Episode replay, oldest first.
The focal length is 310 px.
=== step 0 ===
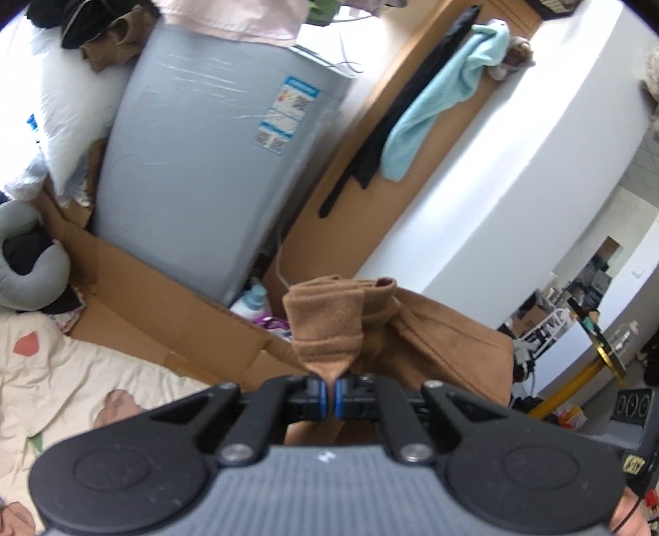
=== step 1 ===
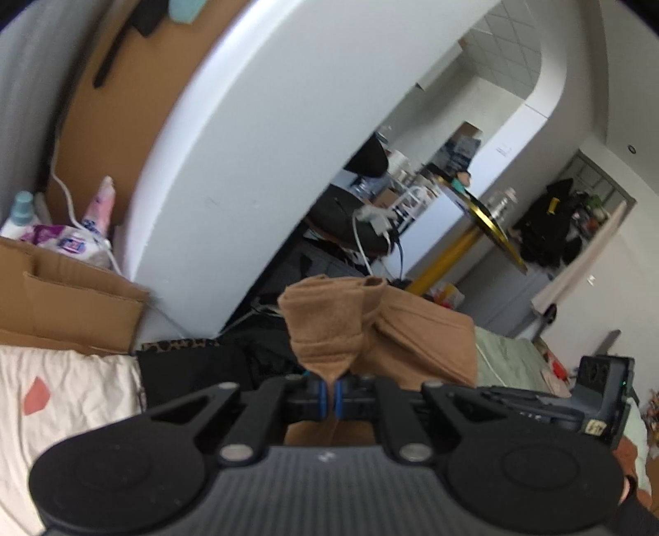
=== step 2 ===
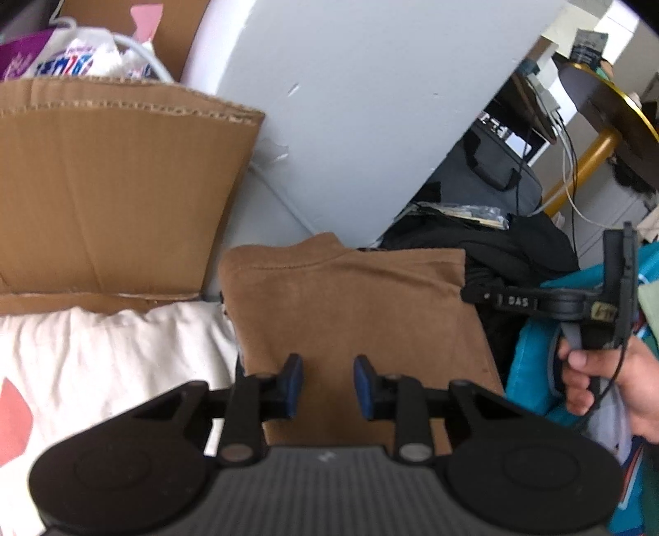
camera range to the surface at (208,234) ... 8.7 inches
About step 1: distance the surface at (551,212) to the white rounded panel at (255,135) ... 110.4 inches
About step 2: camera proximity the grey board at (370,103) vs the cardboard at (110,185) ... the cardboard
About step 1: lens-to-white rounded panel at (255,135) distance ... 15.1 inches
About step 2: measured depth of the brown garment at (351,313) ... 9.0 inches
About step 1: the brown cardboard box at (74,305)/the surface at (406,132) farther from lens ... the surface at (406,132)
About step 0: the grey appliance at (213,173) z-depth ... 21.9 inches
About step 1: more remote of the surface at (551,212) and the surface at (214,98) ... the surface at (551,212)
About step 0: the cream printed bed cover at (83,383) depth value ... 20.3 inches
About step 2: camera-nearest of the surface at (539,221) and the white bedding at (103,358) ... the white bedding at (103,358)
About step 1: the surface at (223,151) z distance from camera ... 15.0 inches
